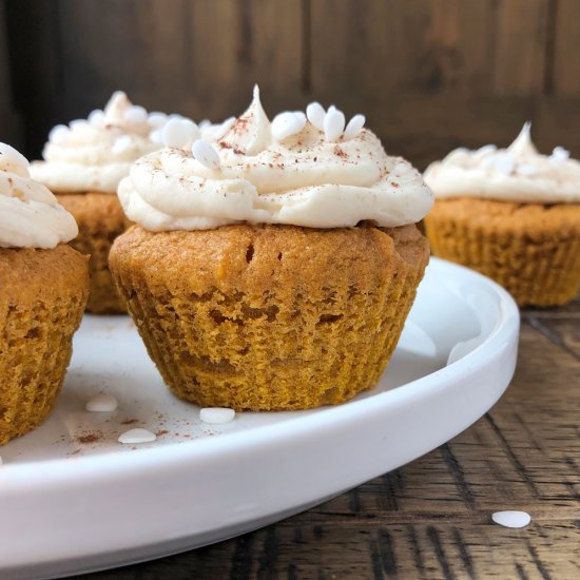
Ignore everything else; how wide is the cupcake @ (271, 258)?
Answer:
7.0 centimeters
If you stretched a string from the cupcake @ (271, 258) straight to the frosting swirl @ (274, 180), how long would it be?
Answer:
1.7 centimeters
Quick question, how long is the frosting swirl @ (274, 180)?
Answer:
6.5 centimeters
